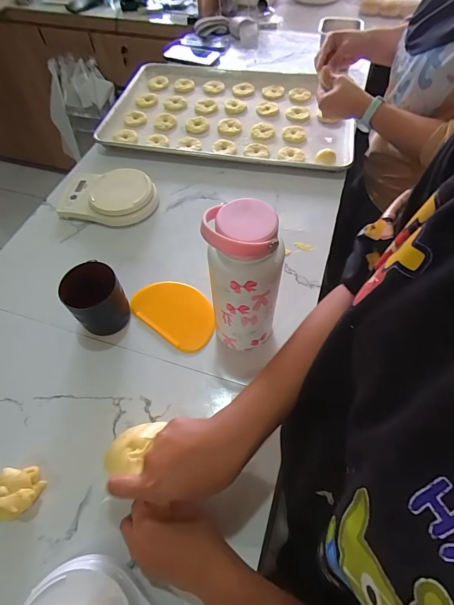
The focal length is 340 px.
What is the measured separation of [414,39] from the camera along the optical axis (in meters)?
0.611

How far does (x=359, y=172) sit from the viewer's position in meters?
0.976

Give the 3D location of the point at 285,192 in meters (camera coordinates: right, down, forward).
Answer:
(0.126, -0.235, 0.726)

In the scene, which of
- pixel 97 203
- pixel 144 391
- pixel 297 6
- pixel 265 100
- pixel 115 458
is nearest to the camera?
pixel 115 458

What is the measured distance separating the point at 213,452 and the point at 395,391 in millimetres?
178

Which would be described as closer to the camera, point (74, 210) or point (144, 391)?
point (144, 391)

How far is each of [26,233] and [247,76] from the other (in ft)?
2.406

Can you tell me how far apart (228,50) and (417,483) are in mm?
1303

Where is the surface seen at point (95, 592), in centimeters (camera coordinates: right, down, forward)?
(-13.5, 29.8, 34.7)

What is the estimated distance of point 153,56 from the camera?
1.302m

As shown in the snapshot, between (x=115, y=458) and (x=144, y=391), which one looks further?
(x=144, y=391)

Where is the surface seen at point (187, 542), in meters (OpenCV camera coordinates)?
(-0.038, 0.235, 0.331)

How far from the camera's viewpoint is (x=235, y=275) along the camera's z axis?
1.205 feet

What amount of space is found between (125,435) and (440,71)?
75.0cm

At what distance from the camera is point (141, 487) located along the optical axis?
0.306 metres

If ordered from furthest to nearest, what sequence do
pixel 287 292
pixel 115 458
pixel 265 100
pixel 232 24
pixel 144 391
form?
pixel 232 24
pixel 265 100
pixel 287 292
pixel 144 391
pixel 115 458

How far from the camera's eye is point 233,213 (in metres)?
0.357

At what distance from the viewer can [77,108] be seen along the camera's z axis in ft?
4.745

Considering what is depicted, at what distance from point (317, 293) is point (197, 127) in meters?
0.547

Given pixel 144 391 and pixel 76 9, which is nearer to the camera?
pixel 144 391

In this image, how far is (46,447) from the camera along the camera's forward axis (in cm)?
45.9

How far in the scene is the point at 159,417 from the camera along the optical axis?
0.476 meters

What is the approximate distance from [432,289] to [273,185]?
62.0cm
